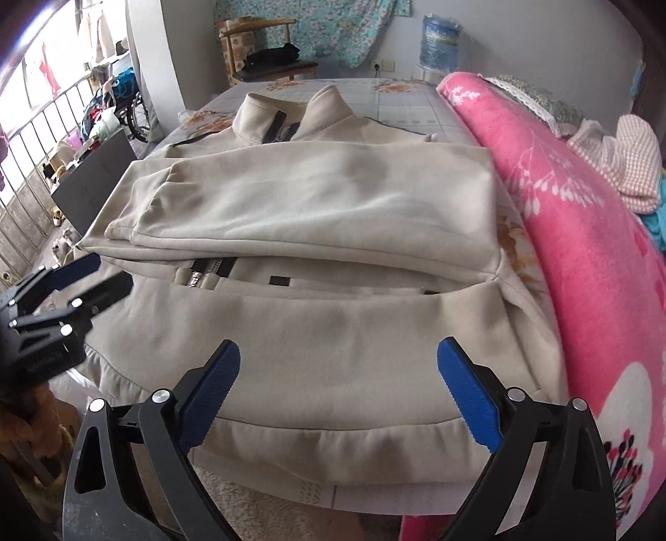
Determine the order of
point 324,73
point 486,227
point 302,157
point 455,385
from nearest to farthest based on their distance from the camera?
1. point 455,385
2. point 486,227
3. point 302,157
4. point 324,73

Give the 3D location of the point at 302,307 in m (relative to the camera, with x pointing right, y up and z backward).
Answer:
(-0.025, -0.022, -0.166)

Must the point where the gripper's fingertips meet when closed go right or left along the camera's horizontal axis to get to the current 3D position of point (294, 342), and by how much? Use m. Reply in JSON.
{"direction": "left", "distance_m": 0.030}

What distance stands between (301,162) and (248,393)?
0.724 feet

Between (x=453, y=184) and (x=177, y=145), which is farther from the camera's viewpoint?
(x=177, y=145)

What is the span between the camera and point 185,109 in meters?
1.15

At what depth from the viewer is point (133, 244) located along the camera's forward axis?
202mm

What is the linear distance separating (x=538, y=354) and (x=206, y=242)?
265 millimetres

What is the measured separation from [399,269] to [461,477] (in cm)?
14.8

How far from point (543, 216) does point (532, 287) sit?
0.12m

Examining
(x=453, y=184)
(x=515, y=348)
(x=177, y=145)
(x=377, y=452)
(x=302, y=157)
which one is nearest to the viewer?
(x=377, y=452)

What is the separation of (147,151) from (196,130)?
1.53 m

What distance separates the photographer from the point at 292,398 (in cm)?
13.5

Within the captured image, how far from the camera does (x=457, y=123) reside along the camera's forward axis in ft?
1.10

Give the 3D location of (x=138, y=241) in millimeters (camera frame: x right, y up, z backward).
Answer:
(-204, 32, -199)

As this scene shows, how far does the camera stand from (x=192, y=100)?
115.8cm

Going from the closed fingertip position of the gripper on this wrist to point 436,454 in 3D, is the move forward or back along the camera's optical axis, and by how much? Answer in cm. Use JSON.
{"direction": "back", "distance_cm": 2.2}

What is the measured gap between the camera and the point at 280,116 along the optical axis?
29.8 cm

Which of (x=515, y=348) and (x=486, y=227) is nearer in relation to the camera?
(x=515, y=348)

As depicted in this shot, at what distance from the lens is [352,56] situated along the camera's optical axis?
126.9 cm

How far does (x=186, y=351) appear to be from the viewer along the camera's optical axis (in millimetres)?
144

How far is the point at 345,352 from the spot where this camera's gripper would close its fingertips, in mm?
24

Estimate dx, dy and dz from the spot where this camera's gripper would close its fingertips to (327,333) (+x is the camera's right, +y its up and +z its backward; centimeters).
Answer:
(-0.9, -0.1, -2.7)

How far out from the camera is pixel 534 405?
0.182 ft

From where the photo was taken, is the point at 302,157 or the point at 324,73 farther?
the point at 324,73

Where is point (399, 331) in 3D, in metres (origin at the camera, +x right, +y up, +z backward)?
(0.037, -0.036, -0.154)

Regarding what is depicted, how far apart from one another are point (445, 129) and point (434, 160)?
0.14 metres
